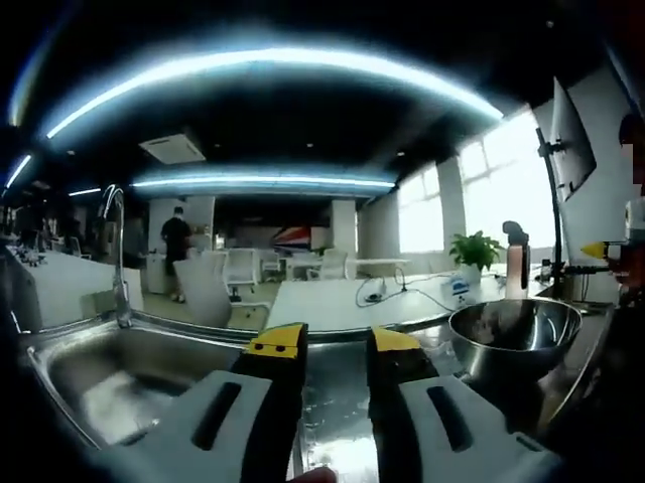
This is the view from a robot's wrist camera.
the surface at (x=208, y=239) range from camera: 387.6 cm
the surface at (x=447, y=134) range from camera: 311.0 cm
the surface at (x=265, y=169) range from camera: 416.9 cm
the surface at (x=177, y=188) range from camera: 383.3 cm
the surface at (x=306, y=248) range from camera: 567.6 cm
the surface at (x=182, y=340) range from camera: 31.9 cm
